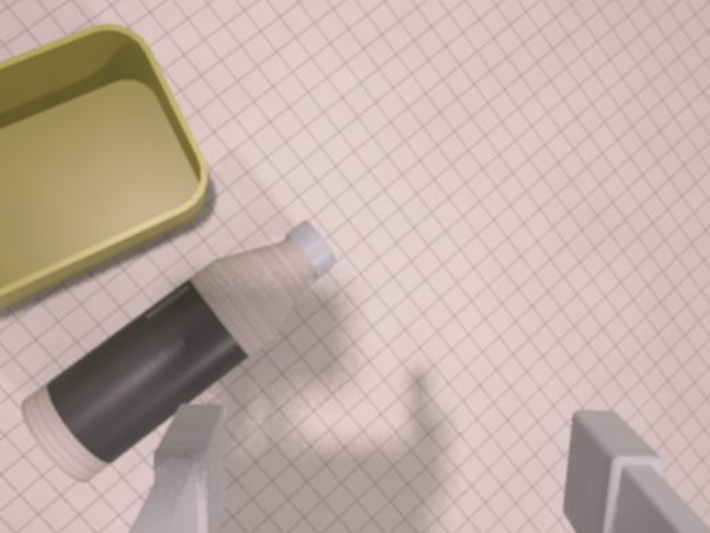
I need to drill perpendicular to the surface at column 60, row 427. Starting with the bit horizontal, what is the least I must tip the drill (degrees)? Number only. 77
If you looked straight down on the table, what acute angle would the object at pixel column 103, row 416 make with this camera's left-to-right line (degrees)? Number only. 37
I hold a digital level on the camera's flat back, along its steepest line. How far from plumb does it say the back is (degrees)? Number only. 76
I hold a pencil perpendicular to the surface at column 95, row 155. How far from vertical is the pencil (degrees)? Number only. 0
